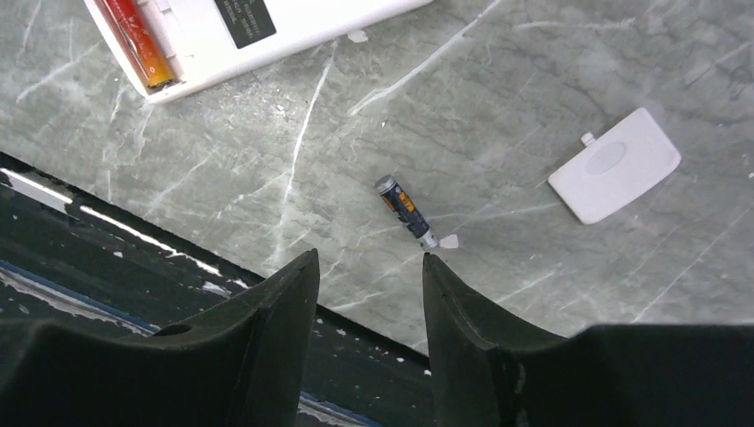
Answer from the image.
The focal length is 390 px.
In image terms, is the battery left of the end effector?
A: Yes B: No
B
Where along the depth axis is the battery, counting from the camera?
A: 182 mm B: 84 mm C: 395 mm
A
